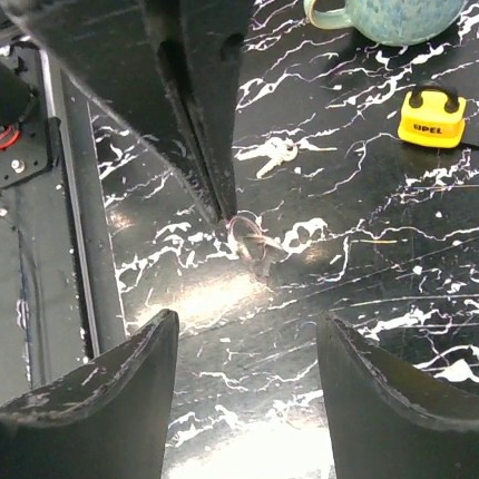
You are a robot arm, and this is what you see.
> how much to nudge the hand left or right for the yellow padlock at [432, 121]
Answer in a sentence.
I need to move sideways to line up with the yellow padlock at [432, 121], and the move is 14.1 cm right.
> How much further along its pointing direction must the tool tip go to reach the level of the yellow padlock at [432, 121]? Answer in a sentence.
The approach-axis offset between the TCP and the yellow padlock at [432, 121] is 21.4 cm.
